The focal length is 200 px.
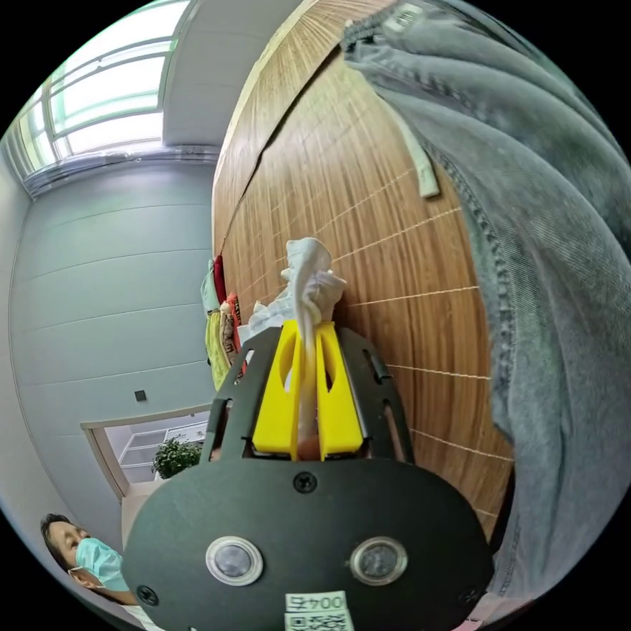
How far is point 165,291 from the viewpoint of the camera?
1530 mm

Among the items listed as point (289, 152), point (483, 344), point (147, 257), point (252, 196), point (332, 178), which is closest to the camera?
point (483, 344)

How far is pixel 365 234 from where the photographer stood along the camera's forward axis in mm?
200

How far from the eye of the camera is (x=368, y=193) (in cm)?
18.9

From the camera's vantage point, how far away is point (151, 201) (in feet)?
4.68

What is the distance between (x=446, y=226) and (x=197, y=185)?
2.44m

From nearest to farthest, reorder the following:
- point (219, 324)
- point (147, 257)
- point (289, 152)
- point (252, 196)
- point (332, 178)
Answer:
point (332, 178), point (289, 152), point (252, 196), point (219, 324), point (147, 257)

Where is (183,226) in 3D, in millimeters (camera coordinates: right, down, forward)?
(-1291, -900, 1628)

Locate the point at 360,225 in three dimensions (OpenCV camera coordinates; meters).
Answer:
(0.048, -0.098, 0.204)

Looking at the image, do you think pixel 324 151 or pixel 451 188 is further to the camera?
pixel 324 151

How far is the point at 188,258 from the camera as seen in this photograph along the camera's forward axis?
65.22 inches

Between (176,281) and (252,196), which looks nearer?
(252,196)

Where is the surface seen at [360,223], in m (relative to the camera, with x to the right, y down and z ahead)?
(0.048, -0.100, 0.204)

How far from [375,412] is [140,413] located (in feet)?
7.15

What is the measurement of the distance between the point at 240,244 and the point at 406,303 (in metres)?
0.62

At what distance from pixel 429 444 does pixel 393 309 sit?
0.440 ft

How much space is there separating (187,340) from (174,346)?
0.13 meters

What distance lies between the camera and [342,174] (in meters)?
0.21

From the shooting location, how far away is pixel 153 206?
1448 millimetres

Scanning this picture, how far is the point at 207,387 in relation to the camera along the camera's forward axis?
65.44 inches

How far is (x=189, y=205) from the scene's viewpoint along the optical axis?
65.09 inches

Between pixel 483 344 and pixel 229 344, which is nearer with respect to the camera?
pixel 483 344

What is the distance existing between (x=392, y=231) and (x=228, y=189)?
3.112ft
